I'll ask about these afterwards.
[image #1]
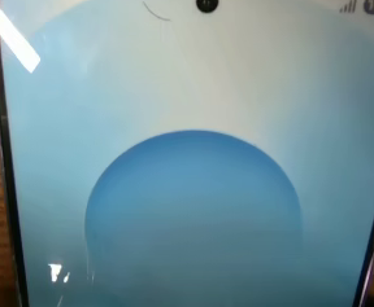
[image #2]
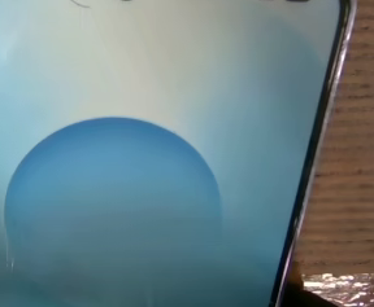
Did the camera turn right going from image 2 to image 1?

No.

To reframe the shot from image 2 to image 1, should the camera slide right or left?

Left.

